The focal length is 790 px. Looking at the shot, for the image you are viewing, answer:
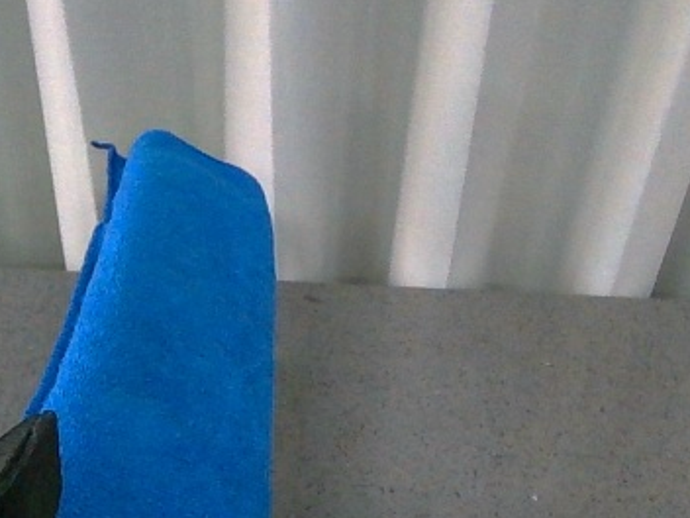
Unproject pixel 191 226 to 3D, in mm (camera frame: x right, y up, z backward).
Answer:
(-81, 17, -409)

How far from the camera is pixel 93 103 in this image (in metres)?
0.588

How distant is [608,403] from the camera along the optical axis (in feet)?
1.853

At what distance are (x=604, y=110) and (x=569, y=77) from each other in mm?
41

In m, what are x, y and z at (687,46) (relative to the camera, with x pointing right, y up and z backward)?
(0.246, 0.153, -0.580)

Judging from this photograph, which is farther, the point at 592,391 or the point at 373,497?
the point at 592,391

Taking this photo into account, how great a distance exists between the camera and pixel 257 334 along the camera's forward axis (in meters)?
0.368

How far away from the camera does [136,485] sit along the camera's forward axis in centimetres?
27.1

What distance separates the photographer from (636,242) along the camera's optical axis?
2.205 ft

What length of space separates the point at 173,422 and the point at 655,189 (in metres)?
0.483

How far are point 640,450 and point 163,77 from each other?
1.456 feet

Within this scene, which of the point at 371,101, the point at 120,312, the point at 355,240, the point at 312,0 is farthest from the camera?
the point at 355,240

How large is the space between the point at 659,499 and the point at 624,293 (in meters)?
0.252

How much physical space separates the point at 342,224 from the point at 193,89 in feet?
0.557

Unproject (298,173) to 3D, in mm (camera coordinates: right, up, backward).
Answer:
(-38, 68, -631)

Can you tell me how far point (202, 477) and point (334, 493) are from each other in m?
0.192

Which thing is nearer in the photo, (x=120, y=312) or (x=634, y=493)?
(x=120, y=312)

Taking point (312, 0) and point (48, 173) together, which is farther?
point (48, 173)

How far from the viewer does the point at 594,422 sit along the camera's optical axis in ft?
1.791

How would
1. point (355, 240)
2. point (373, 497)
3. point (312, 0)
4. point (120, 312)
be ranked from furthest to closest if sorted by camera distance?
point (355, 240) → point (312, 0) → point (373, 497) → point (120, 312)

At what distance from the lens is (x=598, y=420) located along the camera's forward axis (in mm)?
548

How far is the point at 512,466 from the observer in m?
0.502

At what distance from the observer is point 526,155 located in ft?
2.149
